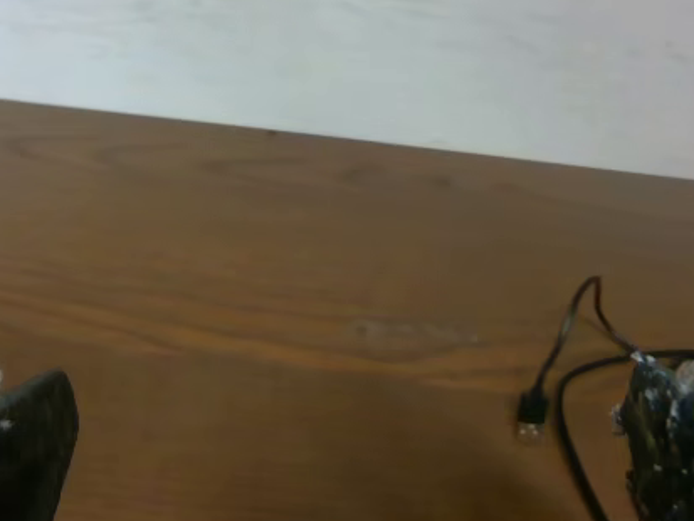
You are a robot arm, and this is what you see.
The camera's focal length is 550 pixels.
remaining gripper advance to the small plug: 0.168 meters
